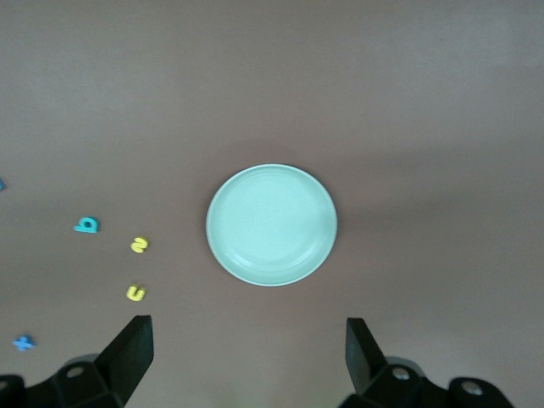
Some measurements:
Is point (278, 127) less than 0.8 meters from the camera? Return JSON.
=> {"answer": true}
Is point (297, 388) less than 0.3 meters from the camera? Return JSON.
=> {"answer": false}
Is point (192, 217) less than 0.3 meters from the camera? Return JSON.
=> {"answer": false}
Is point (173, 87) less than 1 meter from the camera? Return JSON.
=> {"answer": true}
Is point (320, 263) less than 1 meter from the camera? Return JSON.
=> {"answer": true}
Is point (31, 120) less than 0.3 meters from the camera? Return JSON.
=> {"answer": false}
